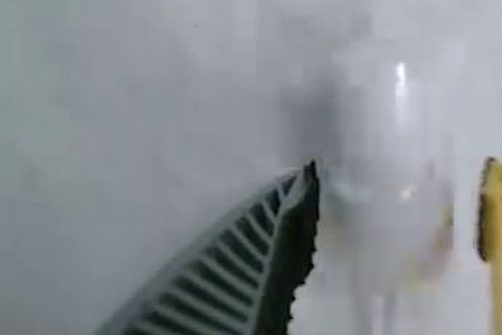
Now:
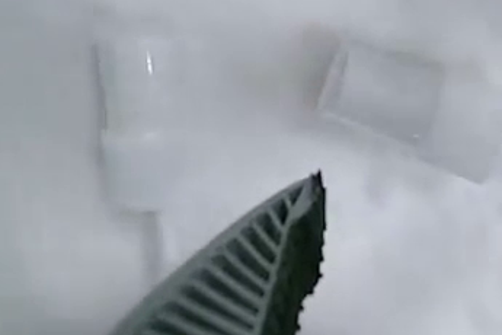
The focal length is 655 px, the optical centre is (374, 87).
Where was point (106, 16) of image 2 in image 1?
[370, 26]
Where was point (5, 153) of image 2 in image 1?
[222, 168]
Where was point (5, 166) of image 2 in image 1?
[219, 183]
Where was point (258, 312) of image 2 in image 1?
on the gripper
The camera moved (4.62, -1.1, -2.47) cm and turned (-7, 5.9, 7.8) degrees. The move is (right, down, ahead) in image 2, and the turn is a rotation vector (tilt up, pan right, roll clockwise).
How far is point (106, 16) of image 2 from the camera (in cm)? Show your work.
Match in image 1: (370, 26)
Lens distortion: small
Without the rotation = (370, 26) rotated by (7, -5.9, -7.8) degrees = (288, -51)
Shift in x = 288 − 106 = 182 px
Pixels from centre = 288 − 374 = -86 px
Depth = (focal length × move right − pixels from centre × move ahead) / shift = (655 × 4.62 − (-86) × (-2.47)) / 182 = (3026.1 − 212.42) / 182 = 2813.68 / 182 = 15.5 cm
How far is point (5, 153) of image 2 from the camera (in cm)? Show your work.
Match in image 1: (222, 168)
Lens distortion: small
Without the rotation = (222, 168) rotated by (7, -5.9, -7.8) degrees = (158, 114)
Shift in x = 158 − 5 = 153 px
Pixels from centre = 158 − 374 = -216 px
Depth = (focal length × move right − pixels from centre × move ahead) / shift = (655 × 4.62 − (-216) × (-2.47)) / 153 = (3026.1 − 533.52) / 153 = 2492.58 / 153 = 16.3 cm
